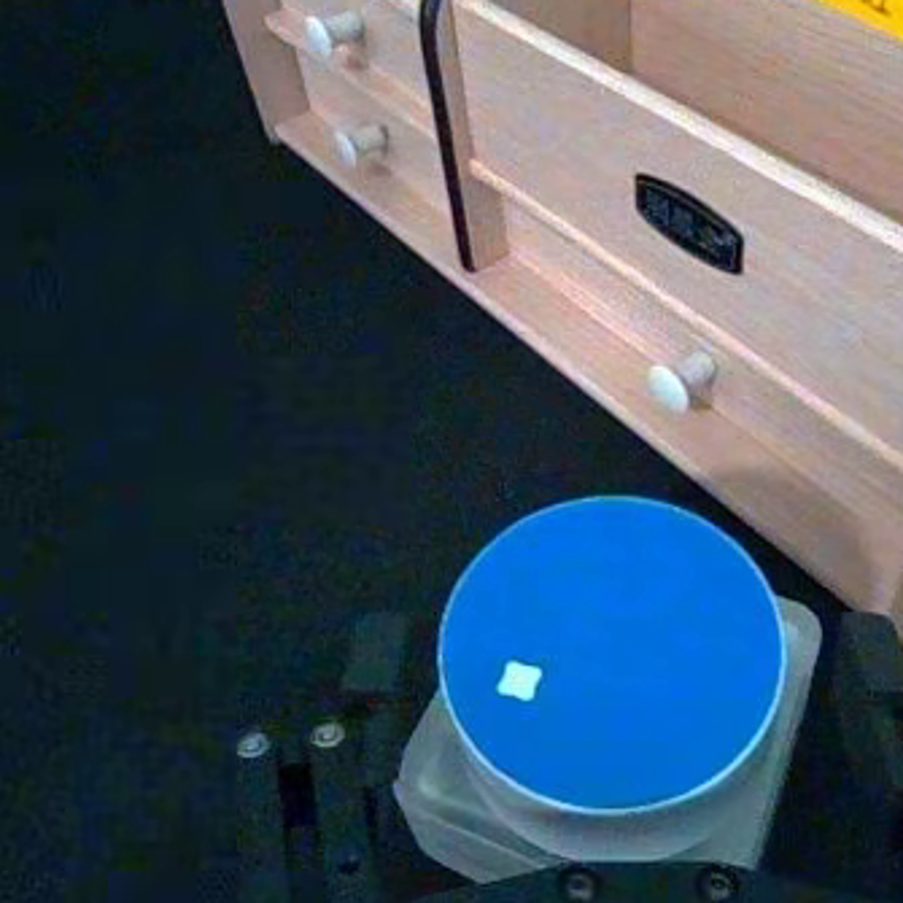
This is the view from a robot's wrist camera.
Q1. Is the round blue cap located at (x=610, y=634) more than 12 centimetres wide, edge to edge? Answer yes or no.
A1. No.

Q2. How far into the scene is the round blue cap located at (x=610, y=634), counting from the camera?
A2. ~163 millimetres.

